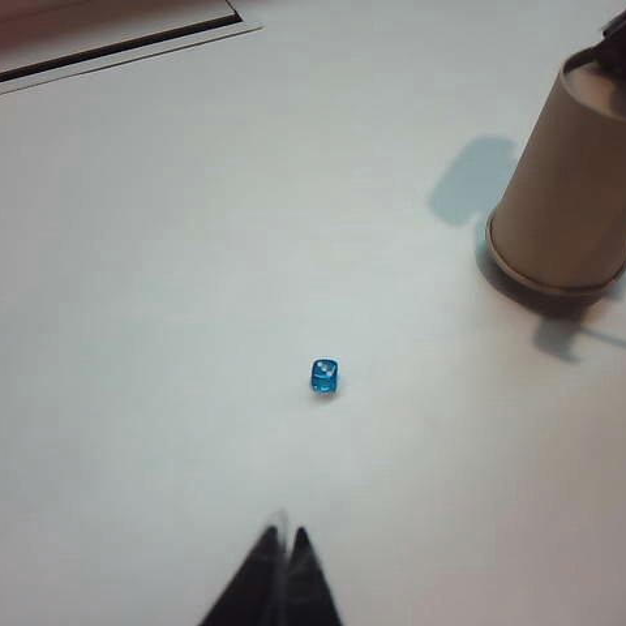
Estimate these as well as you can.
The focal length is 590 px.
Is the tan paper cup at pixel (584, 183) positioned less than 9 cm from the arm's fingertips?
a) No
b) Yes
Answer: a
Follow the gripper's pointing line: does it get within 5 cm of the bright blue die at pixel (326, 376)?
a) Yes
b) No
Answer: b
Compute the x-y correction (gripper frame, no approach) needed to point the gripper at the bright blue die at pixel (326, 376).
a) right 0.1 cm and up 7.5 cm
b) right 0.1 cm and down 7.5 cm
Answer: b
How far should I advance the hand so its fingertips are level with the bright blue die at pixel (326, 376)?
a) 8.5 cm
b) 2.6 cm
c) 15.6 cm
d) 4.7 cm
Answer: c
